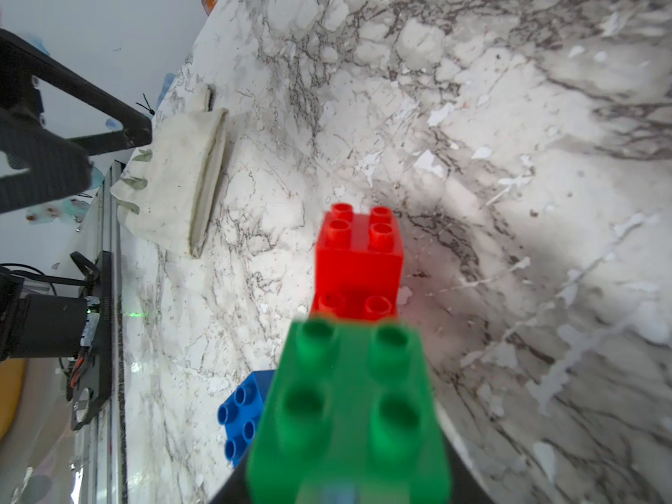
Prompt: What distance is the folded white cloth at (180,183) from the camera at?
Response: 29.9 cm.

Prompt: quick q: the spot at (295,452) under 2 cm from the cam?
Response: No.

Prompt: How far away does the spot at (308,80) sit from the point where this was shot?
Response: 21.2 cm.

